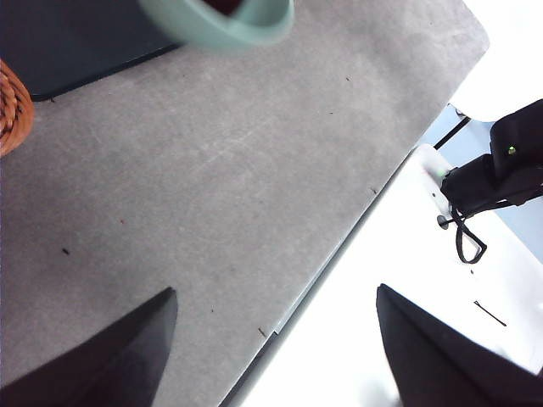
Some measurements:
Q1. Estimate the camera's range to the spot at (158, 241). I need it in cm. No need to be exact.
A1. In this image, the depth of the spot at (158, 241) is roughly 30 cm.

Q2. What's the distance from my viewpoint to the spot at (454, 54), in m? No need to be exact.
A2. The spot at (454, 54) lies at roughly 0.70 m from the camera.

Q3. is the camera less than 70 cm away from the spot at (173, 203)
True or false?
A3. True

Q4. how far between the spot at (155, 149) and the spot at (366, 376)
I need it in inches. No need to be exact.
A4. The 3D distance between the spot at (155, 149) and the spot at (366, 376) comes to 11 in.

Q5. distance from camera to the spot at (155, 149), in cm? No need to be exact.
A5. The spot at (155, 149) appears at a camera distance of 33 cm.

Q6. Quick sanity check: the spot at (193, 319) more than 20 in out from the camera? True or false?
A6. False

